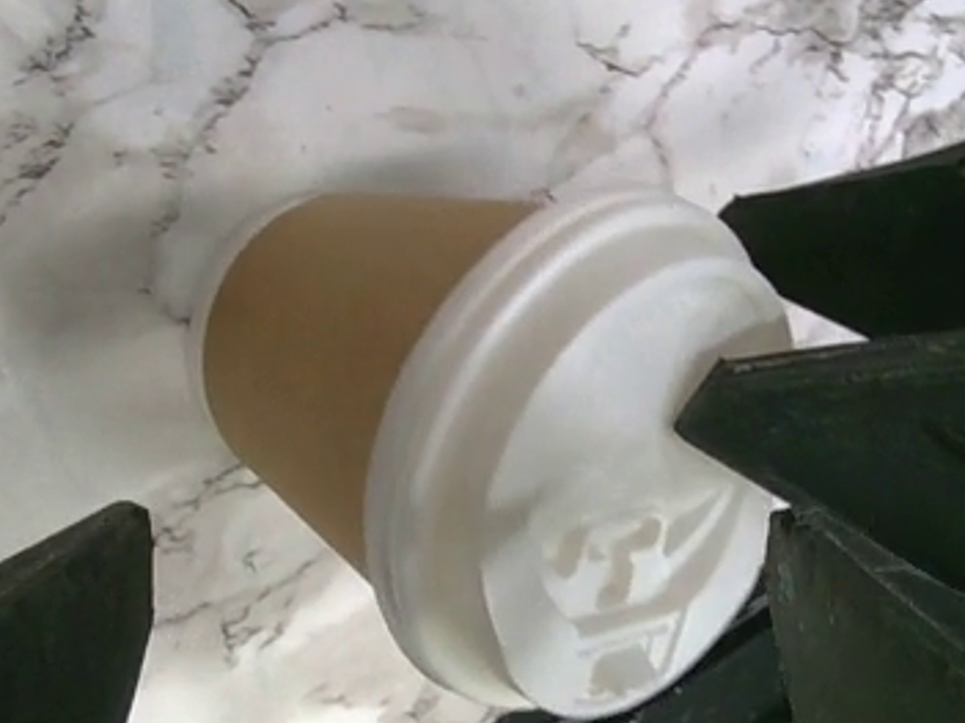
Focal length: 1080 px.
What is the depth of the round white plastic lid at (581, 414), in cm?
16.9
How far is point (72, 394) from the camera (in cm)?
21.1
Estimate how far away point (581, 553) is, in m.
0.17
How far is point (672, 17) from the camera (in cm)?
29.5
